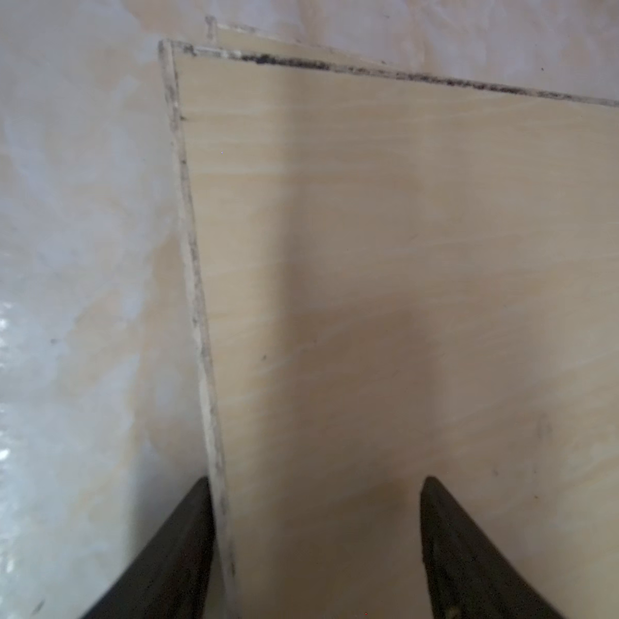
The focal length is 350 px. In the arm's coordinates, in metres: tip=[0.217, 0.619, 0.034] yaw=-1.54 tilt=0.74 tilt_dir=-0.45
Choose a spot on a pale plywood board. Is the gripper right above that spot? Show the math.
Pale plywood board: pixel (500, 293)
Where the gripper would land: (313, 500)
Gap right in the image ≈ 0.076 m
Gap up in the image ≈ 0.061 m
Image right, in the arm's axes = (cos(yaw), sin(yaw)) = (cos(-1.54), sin(-1.54)) = (0.031, -1.000)
Image up, in the arm's axes = (-sin(yaw), cos(yaw)) = (1.000, 0.031)
Move = gap right * image right + gap up * image up = 0.076 * (0.031, -1.000) + 0.061 * (1.000, 0.031) = (0.063, -0.074) m
Goal = tip + move = (0.217, 0.619) + (0.063, -0.074) = (0.280, 0.545) m
Distance to move = sqrt(0.063^2 + (-0.074)^2) = 0.097 m
Lined up (within 0.02 m)? 0.097 >= 0.02, so no
